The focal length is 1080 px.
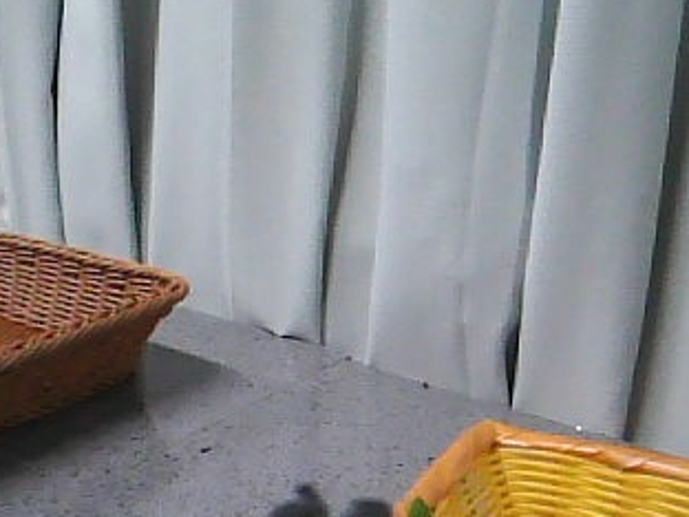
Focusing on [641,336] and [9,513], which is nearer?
[9,513]

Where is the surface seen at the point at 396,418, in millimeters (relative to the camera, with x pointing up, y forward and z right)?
(-104, 699, 34)

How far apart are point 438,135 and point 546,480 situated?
0.266m

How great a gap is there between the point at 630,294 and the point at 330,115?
0.811ft

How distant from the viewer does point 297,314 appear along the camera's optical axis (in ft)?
2.698

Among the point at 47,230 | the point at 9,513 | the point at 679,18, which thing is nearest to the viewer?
the point at 9,513

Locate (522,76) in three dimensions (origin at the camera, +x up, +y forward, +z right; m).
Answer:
(0.115, 0.686, 0.112)

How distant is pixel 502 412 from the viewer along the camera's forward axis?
0.725 meters

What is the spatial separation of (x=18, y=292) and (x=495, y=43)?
0.384m

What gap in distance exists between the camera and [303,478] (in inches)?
24.15

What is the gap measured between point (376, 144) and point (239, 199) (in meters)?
0.117

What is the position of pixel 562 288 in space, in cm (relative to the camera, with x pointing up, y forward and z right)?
(-1.9, 69.3, 13.9)

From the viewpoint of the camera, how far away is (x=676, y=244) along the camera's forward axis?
681 mm

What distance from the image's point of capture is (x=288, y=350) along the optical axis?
0.801 m

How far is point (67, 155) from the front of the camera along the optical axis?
2.938 feet

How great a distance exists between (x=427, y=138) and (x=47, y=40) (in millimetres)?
365

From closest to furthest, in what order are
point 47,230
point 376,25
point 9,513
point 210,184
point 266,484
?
point 9,513, point 266,484, point 376,25, point 210,184, point 47,230

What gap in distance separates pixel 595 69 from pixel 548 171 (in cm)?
6.8

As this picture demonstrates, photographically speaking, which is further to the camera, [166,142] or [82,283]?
[166,142]

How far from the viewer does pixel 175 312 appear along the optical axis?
2.826 ft

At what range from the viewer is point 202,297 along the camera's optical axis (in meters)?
0.868

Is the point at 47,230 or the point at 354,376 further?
the point at 47,230

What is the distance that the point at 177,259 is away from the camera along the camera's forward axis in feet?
2.853
